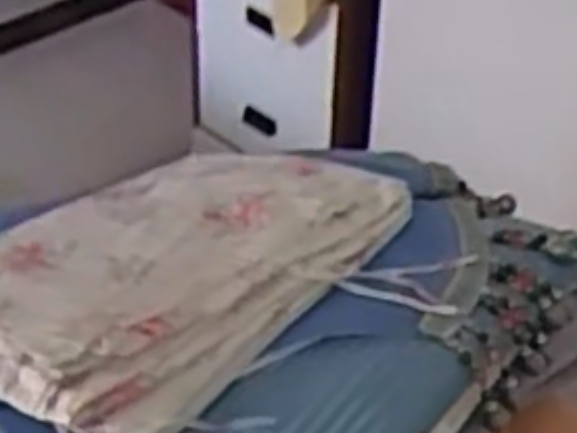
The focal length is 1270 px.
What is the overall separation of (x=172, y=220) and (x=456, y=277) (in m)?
0.234

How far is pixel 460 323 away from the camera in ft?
3.202

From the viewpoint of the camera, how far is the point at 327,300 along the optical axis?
0.968 meters

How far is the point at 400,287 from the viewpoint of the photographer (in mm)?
998

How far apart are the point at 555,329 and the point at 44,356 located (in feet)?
1.337

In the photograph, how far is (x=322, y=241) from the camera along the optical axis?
3.335 feet

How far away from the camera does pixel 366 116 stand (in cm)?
256.9

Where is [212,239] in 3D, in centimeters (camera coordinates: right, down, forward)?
(-5.9, 1.8, 99.9)

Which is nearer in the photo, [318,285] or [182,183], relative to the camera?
[318,285]

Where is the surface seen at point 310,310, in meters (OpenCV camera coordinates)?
(0.016, 0.071, 0.956)

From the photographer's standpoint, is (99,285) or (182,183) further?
(182,183)

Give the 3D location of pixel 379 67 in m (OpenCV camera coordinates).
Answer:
(0.175, -0.283, 2.460)

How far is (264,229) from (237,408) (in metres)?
0.186

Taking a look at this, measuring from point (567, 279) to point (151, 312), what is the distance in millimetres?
371

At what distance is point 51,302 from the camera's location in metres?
0.933

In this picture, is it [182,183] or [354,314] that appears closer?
[354,314]

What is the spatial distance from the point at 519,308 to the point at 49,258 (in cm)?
37.3

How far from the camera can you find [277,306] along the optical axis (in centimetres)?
96.3

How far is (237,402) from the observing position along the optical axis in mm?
878

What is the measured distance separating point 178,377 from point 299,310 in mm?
116

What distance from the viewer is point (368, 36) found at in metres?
2.560
